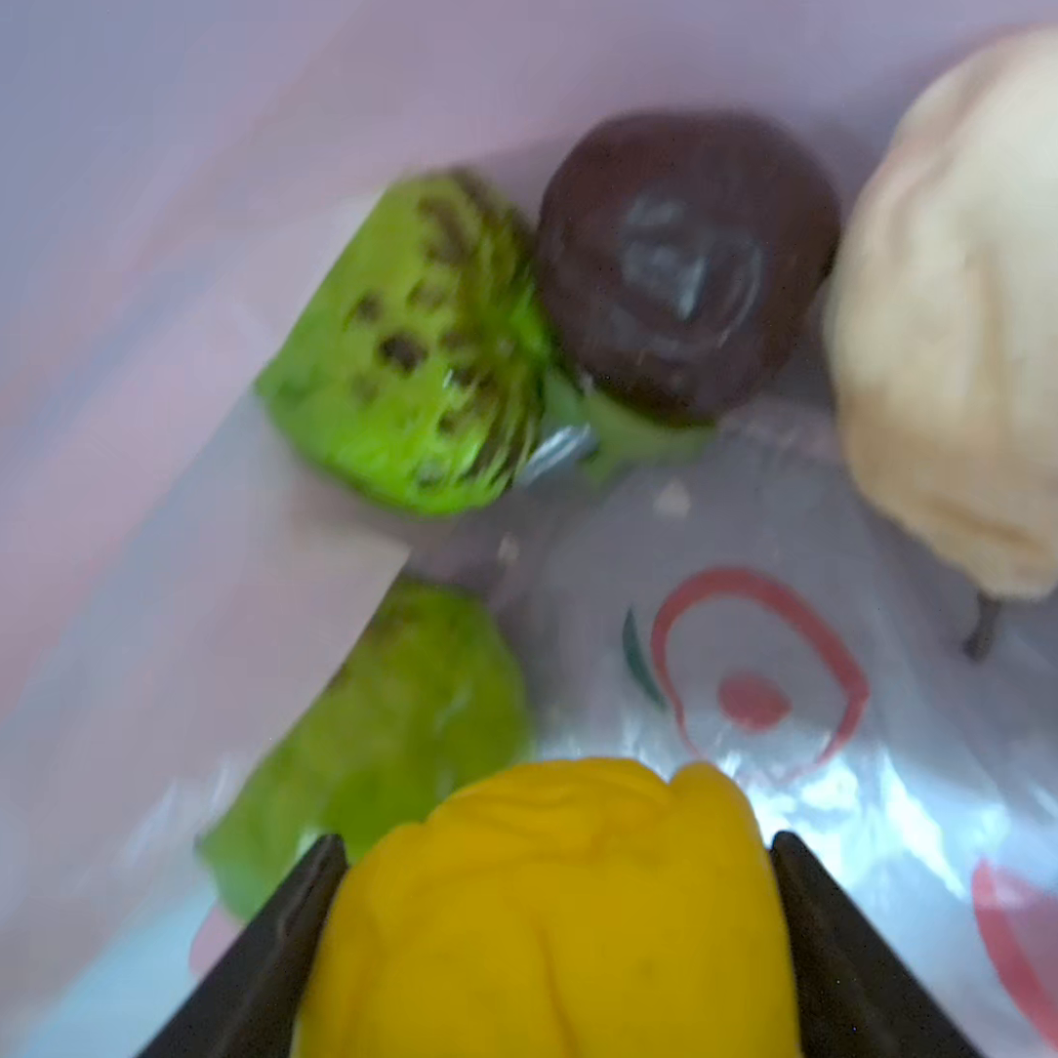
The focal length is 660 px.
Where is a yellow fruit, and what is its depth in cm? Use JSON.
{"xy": [555, 942], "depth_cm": 7.1}
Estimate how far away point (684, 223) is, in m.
0.113
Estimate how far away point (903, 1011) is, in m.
0.068
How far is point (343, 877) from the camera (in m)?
0.089
